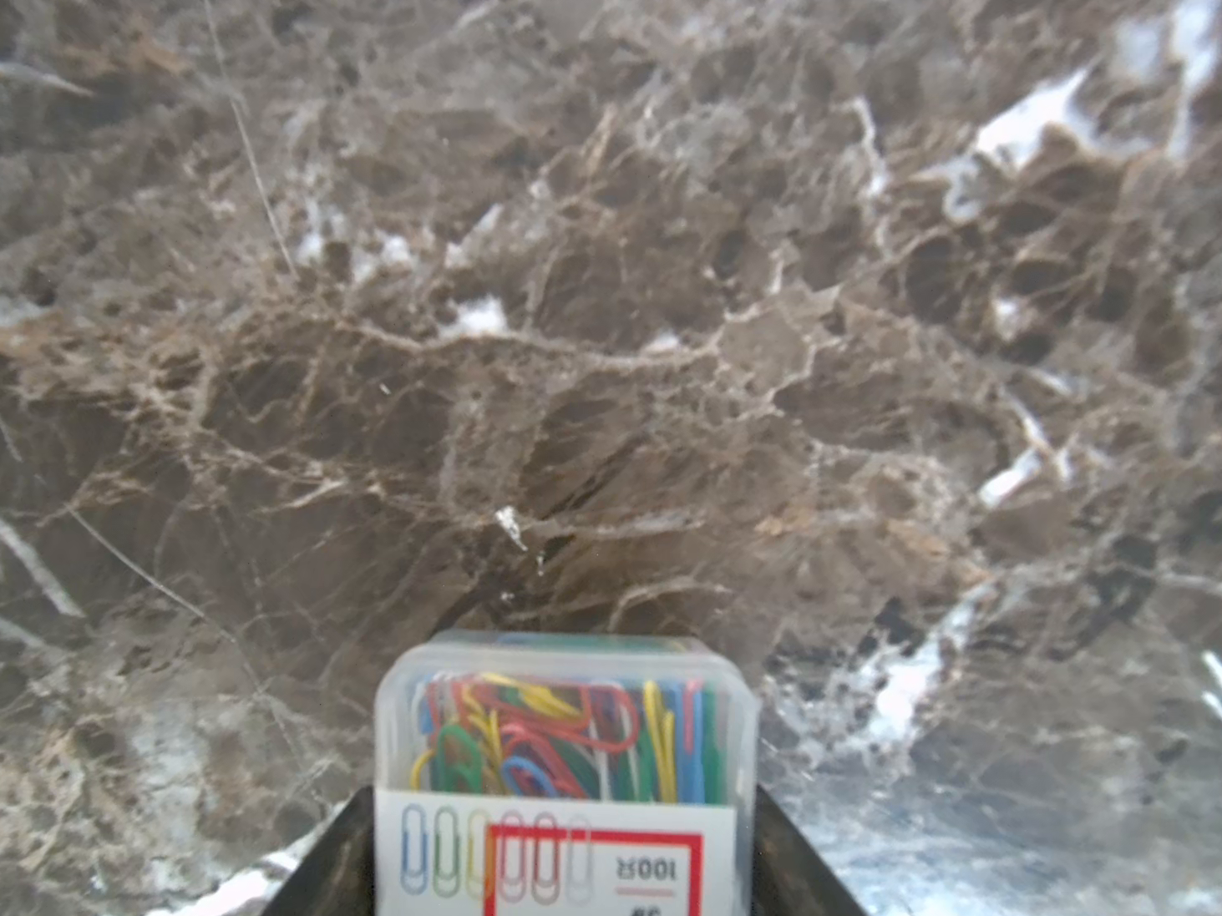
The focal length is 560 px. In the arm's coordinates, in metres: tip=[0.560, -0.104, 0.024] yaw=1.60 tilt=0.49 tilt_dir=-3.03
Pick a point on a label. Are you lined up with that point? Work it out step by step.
Label: pixel (534, 899)
Where the gripper would land: (559, 817)
Error right in the picture ≈ -0.002 m
Error up in the picture ≈ 0.001 m
Picture right, in the arm's axes = (cos(yaw), sin(yaw)) = (cos(1.60), sin(1.60)) = (-0.029, 1.000)
Picture up, in the arm's axes = (-sin(yaw), cos(yaw)) = (-1.000, -0.029)
Move = error right * picture right + error up * picture up = -0.002 * (-0.029, 1.000) + 0.001 * (-1.000, -0.029) = (-0.001, -0.002) m
New position = tip + move = (0.560, -0.104) + (-0.001, -0.002) = (0.559, -0.106) m
Length of the move = sqrt((-0.001)^2 + (-0.002)^2) = 0.002 m
Lined up (within 0.02 m)? 0.002 < 0.02, so yes
